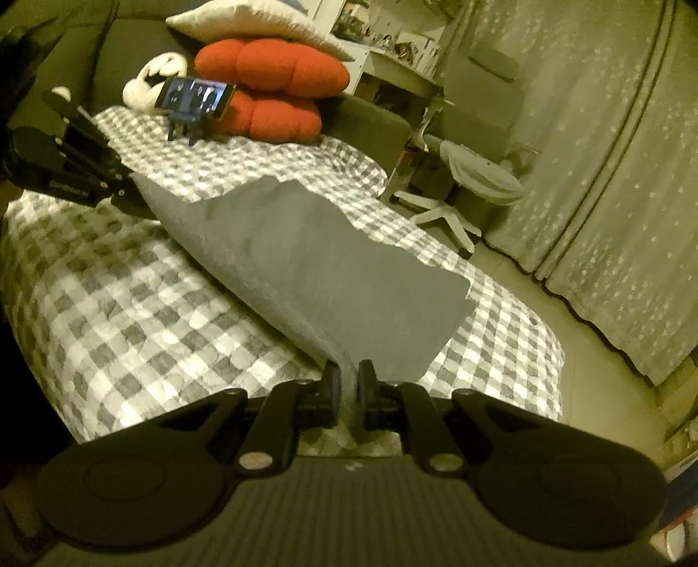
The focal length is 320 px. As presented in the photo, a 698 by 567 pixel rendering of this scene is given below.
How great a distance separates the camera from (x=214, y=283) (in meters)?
0.267

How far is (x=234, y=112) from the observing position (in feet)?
1.804

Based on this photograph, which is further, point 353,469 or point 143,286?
point 143,286

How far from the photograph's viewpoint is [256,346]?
237 mm

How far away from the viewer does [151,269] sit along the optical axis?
0.816 ft

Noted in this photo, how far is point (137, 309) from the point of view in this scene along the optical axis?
0.214 m

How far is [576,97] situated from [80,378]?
84.97 inches

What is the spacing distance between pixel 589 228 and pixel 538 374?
162.7 centimetres

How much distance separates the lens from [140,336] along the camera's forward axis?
0.198 m

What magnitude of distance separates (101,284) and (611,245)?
2.070 meters

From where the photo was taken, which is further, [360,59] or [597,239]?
[597,239]

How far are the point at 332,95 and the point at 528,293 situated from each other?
1.455 metres

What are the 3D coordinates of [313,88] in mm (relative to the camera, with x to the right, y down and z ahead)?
(-83, -443, 612)

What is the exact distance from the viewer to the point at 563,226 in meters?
1.542

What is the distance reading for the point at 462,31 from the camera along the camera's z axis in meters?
1.508

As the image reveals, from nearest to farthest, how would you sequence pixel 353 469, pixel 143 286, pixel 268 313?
1. pixel 353 469
2. pixel 268 313
3. pixel 143 286

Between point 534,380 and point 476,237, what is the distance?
1.593 metres

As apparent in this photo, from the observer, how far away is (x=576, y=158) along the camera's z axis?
4.552 feet

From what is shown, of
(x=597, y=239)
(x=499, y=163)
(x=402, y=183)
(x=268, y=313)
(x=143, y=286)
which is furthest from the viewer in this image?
(x=402, y=183)

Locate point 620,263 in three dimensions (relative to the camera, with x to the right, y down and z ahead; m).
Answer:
(1.536, -0.150, 1.366)

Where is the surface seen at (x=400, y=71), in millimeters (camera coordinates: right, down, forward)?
(233, -1020, 1258)

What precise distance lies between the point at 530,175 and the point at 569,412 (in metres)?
1.309

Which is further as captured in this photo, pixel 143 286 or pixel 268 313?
pixel 143 286
